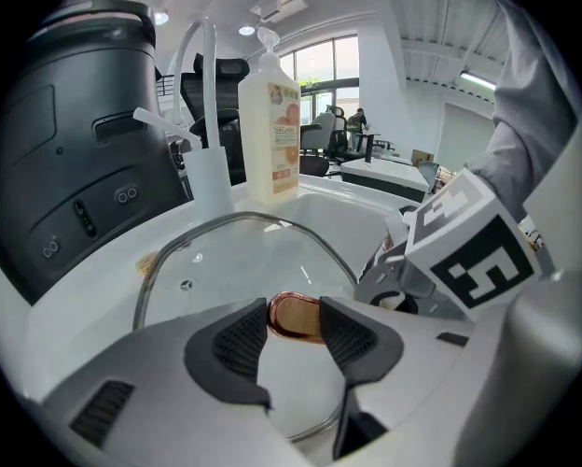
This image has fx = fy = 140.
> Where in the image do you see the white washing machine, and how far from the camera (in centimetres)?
I don't see the white washing machine anywhere in the frame.
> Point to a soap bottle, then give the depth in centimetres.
x=270, y=134, 19 cm
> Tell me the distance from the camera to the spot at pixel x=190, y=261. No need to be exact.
From the look of it, the spot at pixel x=190, y=261 is 16 cm from the camera.
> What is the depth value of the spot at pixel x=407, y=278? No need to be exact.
From the viewpoint of this photo, the spot at pixel x=407, y=278 is 8 cm away.
